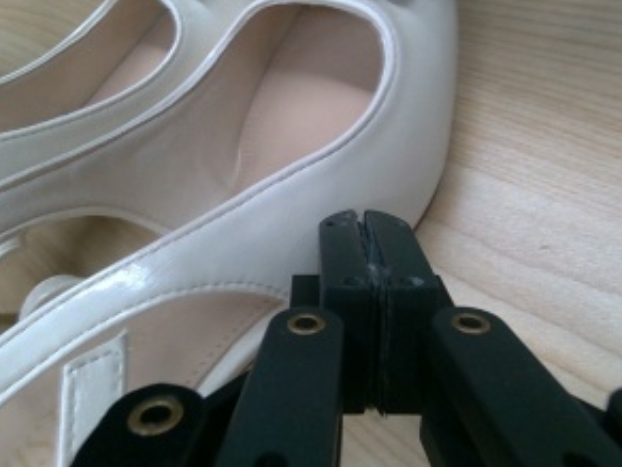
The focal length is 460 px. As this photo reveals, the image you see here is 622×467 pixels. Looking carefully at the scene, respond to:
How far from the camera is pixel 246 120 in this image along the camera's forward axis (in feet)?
0.568

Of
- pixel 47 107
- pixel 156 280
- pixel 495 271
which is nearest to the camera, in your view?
pixel 156 280

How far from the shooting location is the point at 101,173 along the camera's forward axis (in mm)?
121

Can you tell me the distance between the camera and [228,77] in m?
0.156

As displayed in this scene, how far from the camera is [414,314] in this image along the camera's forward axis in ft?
0.252

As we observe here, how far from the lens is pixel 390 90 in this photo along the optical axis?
0.114m

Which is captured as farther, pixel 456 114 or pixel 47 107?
pixel 47 107

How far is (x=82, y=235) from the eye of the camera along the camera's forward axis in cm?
20.7

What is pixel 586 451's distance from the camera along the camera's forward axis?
48mm

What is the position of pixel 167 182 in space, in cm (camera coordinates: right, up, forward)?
(-4.5, 1.6, 14.6)

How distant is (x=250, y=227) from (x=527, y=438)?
6.6 cm

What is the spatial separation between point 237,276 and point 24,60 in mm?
268

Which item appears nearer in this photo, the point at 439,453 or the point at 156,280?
the point at 439,453

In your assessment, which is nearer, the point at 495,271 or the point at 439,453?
the point at 439,453

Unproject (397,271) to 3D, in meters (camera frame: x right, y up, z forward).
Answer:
(0.015, -0.007, 0.081)

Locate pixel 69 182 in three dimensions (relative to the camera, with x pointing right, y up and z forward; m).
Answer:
(-0.059, 0.013, 0.114)

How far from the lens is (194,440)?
0.181 ft

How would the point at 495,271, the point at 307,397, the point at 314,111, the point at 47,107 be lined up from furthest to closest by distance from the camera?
the point at 47,107 > the point at 314,111 > the point at 495,271 > the point at 307,397

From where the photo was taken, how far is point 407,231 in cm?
9.6

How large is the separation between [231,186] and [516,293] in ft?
0.329

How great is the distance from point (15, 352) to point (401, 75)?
0.338 feet

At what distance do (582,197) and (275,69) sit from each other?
0.375 feet

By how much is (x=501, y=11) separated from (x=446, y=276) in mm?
88
